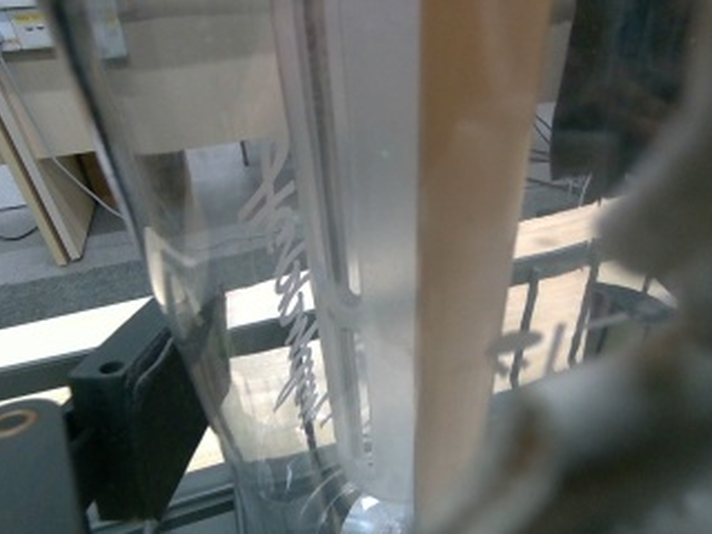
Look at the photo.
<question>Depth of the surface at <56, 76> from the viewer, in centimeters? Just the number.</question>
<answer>120.7</answer>
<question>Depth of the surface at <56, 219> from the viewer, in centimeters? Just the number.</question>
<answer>141.0</answer>
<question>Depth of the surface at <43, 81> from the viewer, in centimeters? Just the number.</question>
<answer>120.3</answer>
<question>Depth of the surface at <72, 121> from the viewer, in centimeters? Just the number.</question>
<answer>128.0</answer>
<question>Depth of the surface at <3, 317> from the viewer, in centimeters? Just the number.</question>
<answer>129.8</answer>
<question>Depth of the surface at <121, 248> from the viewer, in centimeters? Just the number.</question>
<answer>154.8</answer>
